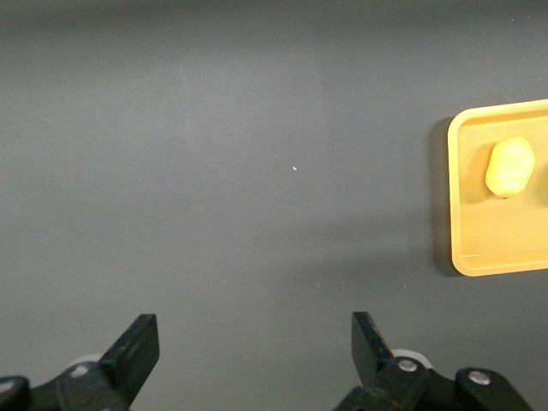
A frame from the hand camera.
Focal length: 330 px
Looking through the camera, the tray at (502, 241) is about 544 mm away.
